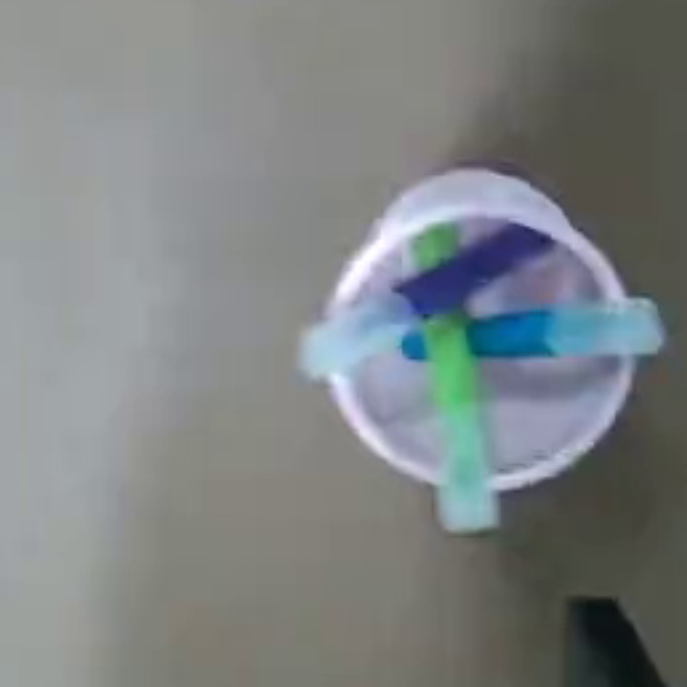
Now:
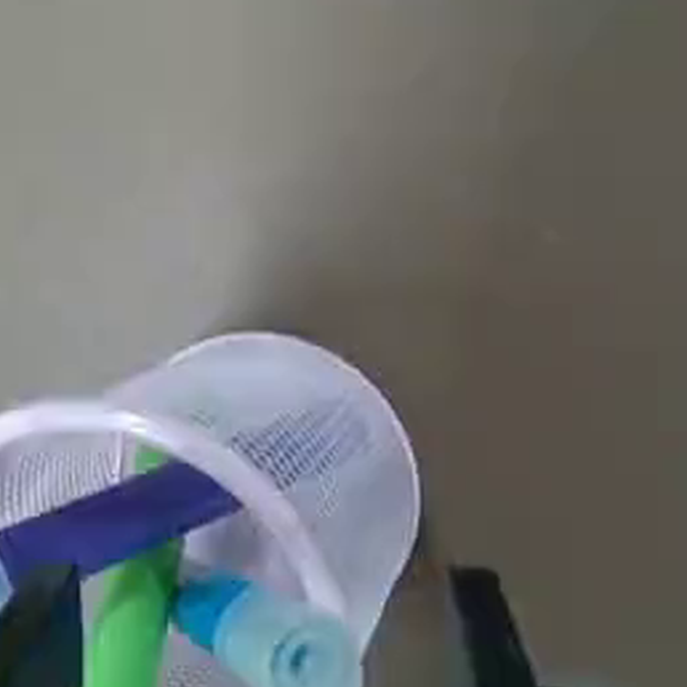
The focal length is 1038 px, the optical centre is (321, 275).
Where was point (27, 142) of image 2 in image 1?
[302, 44]
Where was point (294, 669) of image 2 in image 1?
[617, 345]
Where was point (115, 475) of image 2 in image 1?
[452, 258]
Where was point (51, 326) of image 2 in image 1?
[319, 176]
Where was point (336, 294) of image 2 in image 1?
[531, 147]
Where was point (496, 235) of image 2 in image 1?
[643, 104]
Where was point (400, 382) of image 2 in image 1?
[574, 205]
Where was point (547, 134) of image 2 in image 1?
[679, 36]
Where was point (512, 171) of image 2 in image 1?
[655, 61]
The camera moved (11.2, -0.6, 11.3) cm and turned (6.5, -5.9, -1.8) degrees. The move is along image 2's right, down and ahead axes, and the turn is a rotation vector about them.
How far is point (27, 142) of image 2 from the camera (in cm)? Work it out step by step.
Match in image 1: (302, 44)
Lens distortion: small
Corrected for the turn = (302, 44) rotated by (-6.5, 5.9, 1.8) degrees = (414, 166)
Shift in x = 414 - 27 = 387 px
Pixels from centre = 414 - 321 = 93 px
Depth = (focal length × move right - pixels from centre × move ahead) / shift = (1038 × 11.2 - 93 × 11.3) / 387 = (11625.6 - 1050.9) / 387 = 10574.7 / 387 = 27.3 cm
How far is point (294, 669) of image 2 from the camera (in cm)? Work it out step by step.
Match in image 1: (617, 345)
Lens distortion: small
Corrected for the turn = (617, 345) rotated by (-6.5, 5.9, 1.8) degrees = (738, 481)
Shift in x = 738 - 294 = 444 px
Pixels from centre = 738 - 321 = 417 px
Depth = (focal length × move right - pixels from centre × move ahead) / shift = (1038 × 11.2 - 417 × 11.3) / 444 = (11625.6 - 4712.1) / 444 = 6913.5 / 444 = 15.6 cm
